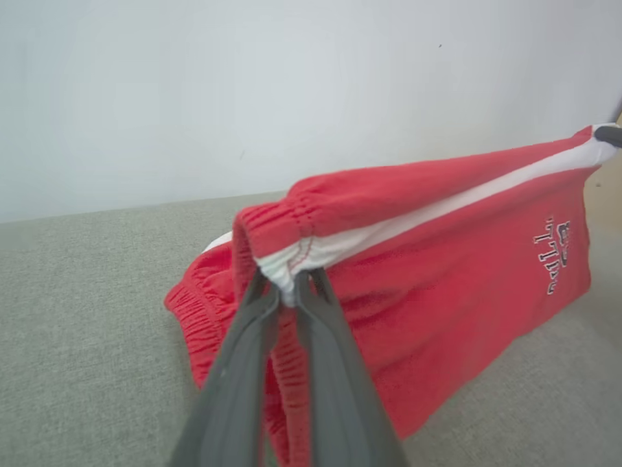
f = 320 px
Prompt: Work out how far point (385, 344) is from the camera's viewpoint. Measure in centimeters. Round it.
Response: 14 centimeters.

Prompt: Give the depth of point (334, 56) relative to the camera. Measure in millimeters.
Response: 528 millimeters.

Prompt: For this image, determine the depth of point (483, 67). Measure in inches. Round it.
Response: 28 inches.

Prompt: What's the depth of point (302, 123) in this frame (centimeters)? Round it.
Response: 55 centimeters.

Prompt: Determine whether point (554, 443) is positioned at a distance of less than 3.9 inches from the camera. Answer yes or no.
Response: No.

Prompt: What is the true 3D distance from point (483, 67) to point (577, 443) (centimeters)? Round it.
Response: 73 centimeters.

